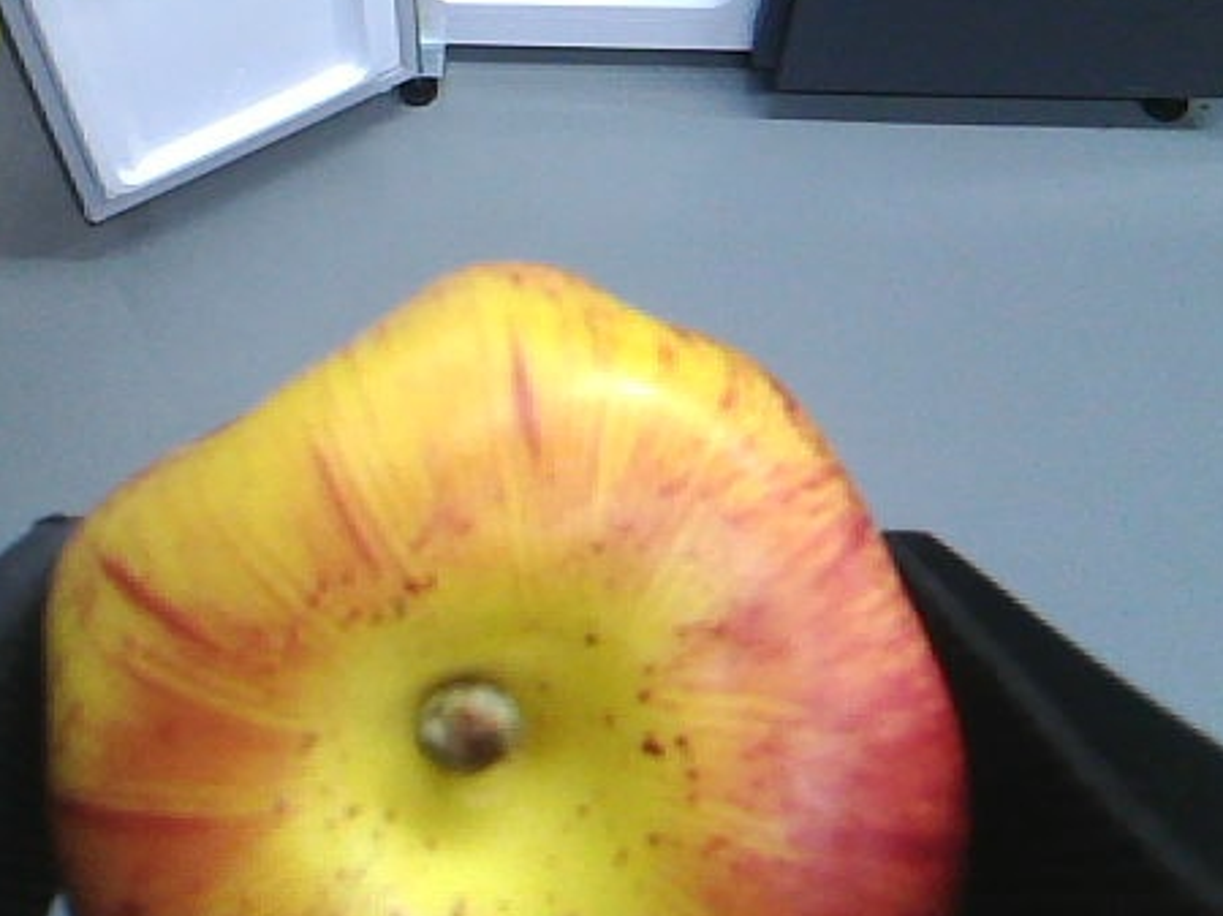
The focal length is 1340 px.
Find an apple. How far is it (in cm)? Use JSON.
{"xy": [506, 656], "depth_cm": 9.6}
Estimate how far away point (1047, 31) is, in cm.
133.8
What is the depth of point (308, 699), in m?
0.09
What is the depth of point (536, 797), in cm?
9.6
